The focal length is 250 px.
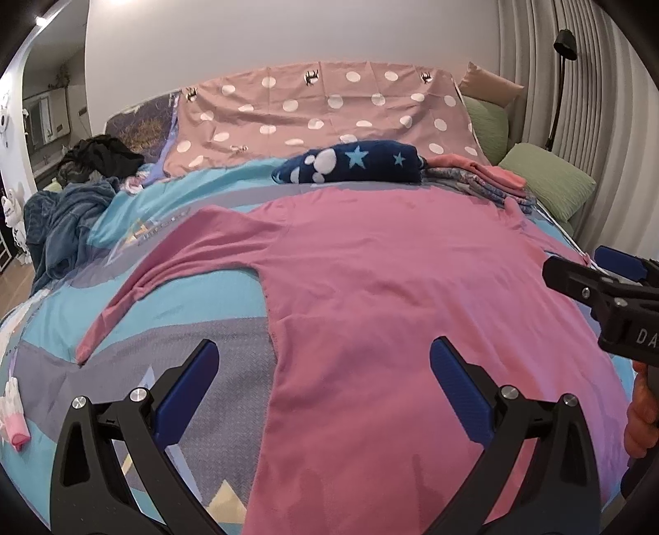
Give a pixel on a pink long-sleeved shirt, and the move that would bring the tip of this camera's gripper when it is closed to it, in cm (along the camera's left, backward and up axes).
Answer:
(391,288), offset (-6.3, -10.6, 1.5)

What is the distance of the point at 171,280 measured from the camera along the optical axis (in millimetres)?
275

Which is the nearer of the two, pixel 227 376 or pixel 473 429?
pixel 473 429

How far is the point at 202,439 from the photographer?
130 mm

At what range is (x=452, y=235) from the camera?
0.317 m

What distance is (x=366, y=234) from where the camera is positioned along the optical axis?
1.029 ft

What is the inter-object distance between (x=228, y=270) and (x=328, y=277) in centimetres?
11.7

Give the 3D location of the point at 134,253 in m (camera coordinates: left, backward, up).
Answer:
(0.434, -0.451, 0.033)

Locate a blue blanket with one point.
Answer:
[62, 218]

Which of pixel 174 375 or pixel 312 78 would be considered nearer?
pixel 174 375

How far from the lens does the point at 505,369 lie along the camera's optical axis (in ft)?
0.516

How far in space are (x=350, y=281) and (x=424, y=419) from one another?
0.146 metres

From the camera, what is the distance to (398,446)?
12.5 cm

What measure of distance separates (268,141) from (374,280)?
31.49 inches

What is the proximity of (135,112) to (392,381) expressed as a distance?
5.069 ft

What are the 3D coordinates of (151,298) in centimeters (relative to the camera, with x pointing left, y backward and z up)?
(21.6, -25.8, -3.8)

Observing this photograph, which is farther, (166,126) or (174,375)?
(166,126)

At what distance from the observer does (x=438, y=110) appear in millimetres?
963

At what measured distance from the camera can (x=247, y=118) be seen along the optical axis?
0.913 meters
